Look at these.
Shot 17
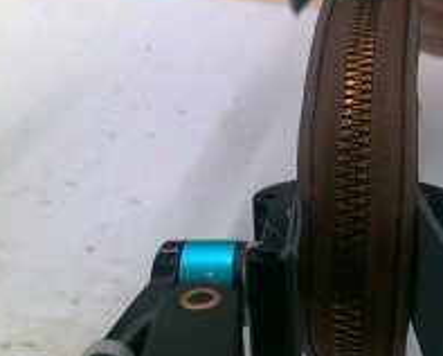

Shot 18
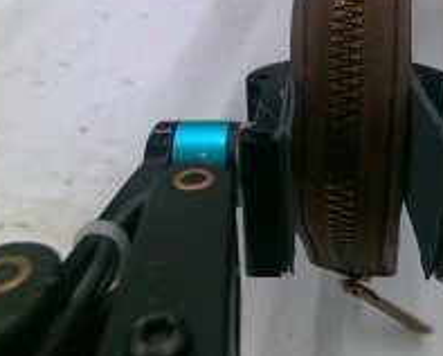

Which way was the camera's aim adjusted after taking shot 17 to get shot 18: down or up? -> down
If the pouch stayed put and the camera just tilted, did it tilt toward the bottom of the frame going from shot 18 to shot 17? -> no
